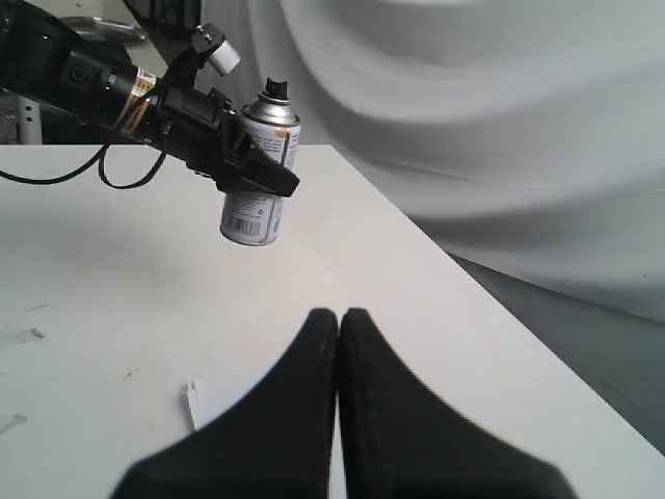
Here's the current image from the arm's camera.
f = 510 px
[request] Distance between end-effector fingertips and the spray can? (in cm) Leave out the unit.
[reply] 40.4
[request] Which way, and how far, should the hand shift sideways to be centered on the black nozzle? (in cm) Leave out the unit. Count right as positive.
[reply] -5.1
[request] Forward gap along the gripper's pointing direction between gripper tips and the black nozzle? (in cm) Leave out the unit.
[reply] 41.0
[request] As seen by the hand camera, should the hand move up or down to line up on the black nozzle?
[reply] up
